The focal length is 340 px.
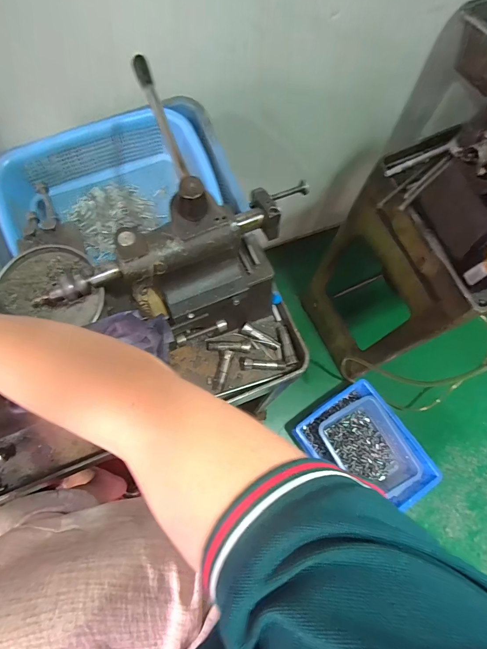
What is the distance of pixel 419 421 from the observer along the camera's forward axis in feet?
4.154

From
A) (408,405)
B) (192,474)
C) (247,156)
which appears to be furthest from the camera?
(408,405)

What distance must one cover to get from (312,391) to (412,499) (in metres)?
0.484

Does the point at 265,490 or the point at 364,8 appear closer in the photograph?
the point at 265,490

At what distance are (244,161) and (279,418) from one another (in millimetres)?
837

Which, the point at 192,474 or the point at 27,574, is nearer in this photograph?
the point at 192,474

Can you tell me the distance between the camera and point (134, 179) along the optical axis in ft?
2.203

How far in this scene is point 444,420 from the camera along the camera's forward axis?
1.270 meters

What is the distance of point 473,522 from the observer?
1162mm

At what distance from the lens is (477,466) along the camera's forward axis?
4.062ft

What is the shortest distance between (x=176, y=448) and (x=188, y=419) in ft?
0.046

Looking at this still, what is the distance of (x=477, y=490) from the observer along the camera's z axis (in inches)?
46.75

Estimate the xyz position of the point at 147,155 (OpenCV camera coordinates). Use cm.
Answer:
(-18.3, -30.9, 67.5)

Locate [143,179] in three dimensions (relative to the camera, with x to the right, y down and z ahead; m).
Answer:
(-0.193, -0.265, 0.672)

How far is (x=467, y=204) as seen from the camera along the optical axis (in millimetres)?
666

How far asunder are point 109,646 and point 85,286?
1.264 ft

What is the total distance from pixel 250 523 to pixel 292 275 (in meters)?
1.313

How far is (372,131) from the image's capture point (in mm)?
1063

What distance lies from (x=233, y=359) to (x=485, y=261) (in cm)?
47.7

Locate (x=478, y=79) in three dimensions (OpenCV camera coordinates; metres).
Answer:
(0.512, -0.528, 0.868)

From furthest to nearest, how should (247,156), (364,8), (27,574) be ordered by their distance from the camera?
(247,156) > (364,8) > (27,574)

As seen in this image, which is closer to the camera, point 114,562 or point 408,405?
point 114,562

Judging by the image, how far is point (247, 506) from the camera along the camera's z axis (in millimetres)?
117
